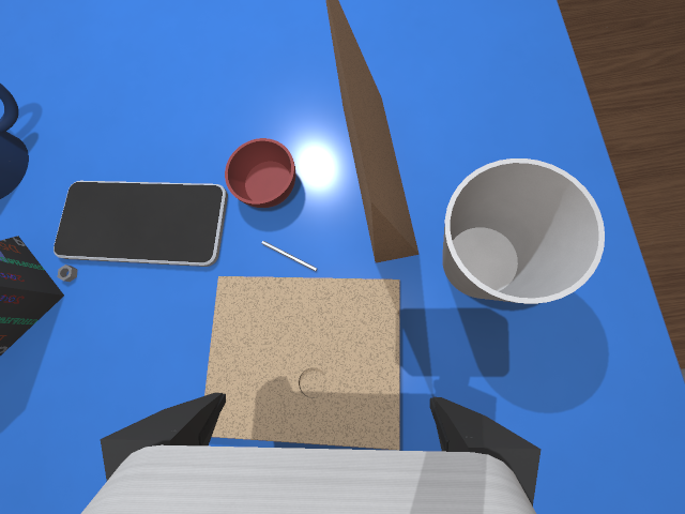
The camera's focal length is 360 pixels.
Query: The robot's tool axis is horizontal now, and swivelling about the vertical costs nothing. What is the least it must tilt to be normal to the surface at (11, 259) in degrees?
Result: 0 degrees
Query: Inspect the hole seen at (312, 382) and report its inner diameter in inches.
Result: 0.9 in
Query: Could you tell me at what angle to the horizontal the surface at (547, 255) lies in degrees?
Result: 81 degrees
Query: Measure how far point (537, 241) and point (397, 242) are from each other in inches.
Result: 4.0 in
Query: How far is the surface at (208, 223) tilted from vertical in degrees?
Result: 90 degrees
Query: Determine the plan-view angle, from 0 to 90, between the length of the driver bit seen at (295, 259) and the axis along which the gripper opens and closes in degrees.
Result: 27 degrees
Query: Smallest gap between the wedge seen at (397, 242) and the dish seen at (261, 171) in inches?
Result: 2.0 in
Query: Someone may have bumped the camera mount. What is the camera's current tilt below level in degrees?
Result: 76 degrees
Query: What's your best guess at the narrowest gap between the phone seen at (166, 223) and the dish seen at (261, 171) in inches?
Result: 0.5 in
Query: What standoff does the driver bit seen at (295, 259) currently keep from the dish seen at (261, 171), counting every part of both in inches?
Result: 1.1 in
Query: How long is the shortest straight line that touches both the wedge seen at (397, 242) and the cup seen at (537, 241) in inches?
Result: 0.7 in
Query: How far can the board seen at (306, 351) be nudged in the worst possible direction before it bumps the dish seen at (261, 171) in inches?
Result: 2.3 in
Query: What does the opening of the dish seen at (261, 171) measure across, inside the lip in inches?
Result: 2.1 in
